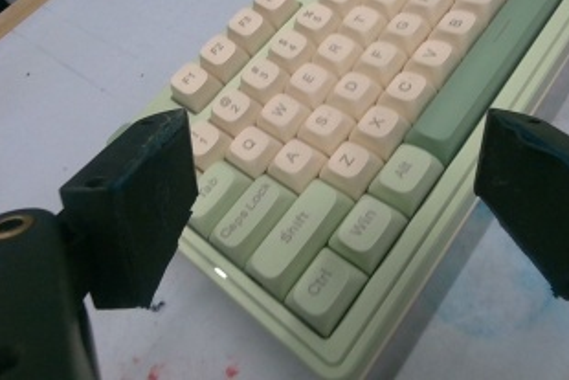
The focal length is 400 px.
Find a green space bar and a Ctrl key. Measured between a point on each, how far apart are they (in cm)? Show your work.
Green space bar: at (443, 127), depth ~ 14.1 cm
Ctrl key: at (327, 287), depth ~ 12.2 cm
Difference in the image plane ~ 6.5 cm
Depth difference = 14.1 - 12.2 = 1.9 cm
Straight-line distance = sqrt(difference in the image plane**2 + depth difference**2) = sqrt(6.5**2 + 1.9**2) = 6.8 cm
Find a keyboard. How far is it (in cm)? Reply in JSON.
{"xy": [406, 33], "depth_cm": 16.6}
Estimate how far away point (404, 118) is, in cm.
15.0
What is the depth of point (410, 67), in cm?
16.0
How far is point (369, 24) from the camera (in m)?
0.17
